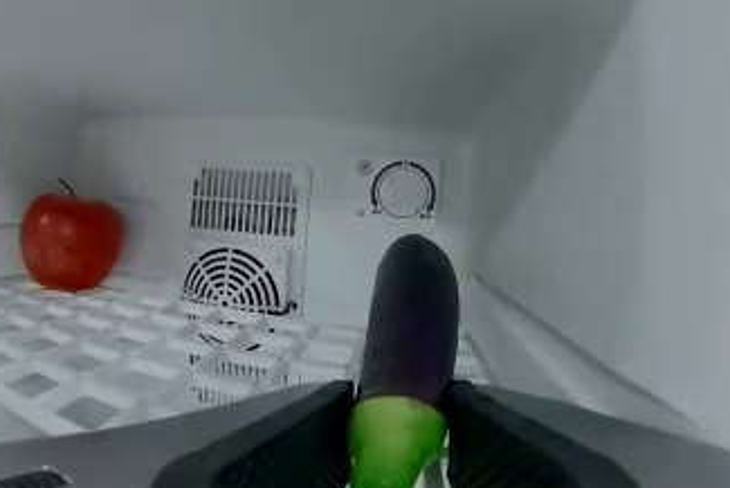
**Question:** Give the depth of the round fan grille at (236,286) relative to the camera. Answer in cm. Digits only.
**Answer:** 23.0

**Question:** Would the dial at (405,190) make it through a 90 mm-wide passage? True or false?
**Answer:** true

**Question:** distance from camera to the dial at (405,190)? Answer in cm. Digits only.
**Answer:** 23.9

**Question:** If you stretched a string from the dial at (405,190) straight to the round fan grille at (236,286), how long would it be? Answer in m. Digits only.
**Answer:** 0.141

